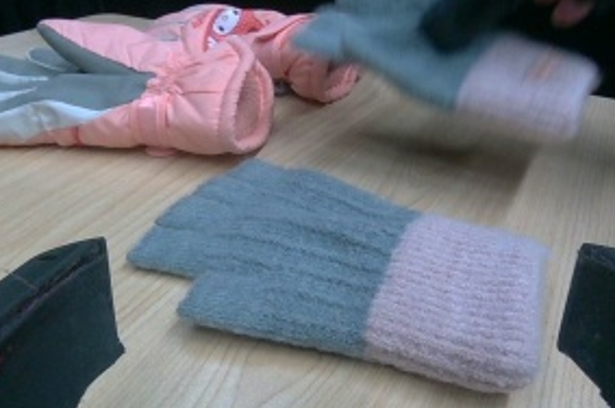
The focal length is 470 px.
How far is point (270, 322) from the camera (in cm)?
15.8
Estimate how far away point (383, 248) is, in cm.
17.7
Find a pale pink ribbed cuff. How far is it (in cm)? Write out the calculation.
Position in the image: (455, 322)
Edge pixels: (384, 284), (540, 323)
Size in the image = sqrt((540 - 384)^2 + (323 - 284)^2) = 161 px
Real size: about 4.9 cm
Distance from the camera = focal length * real size / size in the image = 470 * 4.9 / 161 = 14.3 cm
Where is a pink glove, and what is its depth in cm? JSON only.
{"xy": [320, 79], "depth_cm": 32.0}
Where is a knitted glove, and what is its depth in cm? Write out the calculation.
Position in the image: (335, 272)
Edge pixels: (156, 224), (539, 315)
Size in the image = sqrt((539 - 156)^2 + (315 - 224)^2) = 394 px
Real size: about 15.1 cm
Distance from the camera = focal length * real size / size in the image = 470 * 15.1 / 394 = 18.0 cm
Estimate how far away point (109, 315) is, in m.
0.09
